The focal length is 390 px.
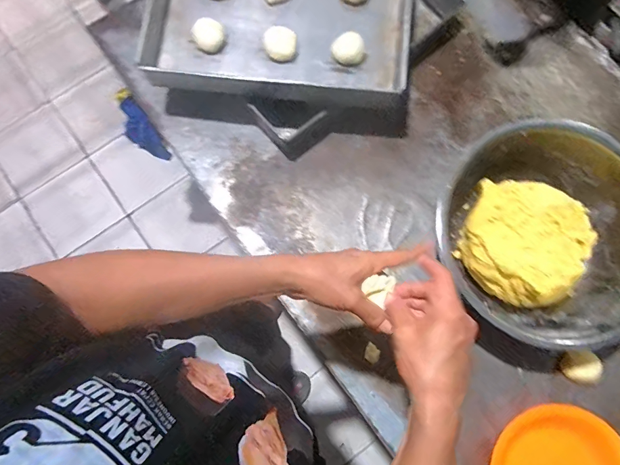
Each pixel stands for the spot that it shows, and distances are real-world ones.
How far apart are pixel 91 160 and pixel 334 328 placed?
1.36 m

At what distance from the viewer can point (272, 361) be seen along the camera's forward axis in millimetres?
1362

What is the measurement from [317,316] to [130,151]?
1253mm

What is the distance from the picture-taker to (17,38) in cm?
173.9

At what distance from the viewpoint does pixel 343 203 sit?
73.2cm

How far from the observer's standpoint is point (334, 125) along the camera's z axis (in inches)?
28.39

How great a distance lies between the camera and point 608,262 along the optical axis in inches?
25.35

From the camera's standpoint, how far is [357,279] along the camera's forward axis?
1.339 ft

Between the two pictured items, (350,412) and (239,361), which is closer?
(239,361)

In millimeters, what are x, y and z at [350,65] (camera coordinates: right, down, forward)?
(72, -303, 734)

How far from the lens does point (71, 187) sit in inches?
59.82

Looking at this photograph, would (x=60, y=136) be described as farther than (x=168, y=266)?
Yes

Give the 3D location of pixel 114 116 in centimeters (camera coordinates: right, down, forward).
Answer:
(-79.6, -46.3, 158.6)

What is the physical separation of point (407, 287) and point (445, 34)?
596 millimetres

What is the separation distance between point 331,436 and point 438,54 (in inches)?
44.48

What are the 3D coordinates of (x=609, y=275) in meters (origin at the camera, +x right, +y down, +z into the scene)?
(0.488, 0.073, 0.637)

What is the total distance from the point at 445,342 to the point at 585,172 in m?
0.48

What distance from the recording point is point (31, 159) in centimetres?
152.9

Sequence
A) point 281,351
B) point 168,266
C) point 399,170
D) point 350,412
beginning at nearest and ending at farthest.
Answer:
point 168,266 → point 399,170 → point 350,412 → point 281,351

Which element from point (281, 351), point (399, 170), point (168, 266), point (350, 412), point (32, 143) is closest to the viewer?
point (168, 266)

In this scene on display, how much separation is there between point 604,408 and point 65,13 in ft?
7.63

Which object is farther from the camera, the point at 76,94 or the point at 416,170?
the point at 76,94

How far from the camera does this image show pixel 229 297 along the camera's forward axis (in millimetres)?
384
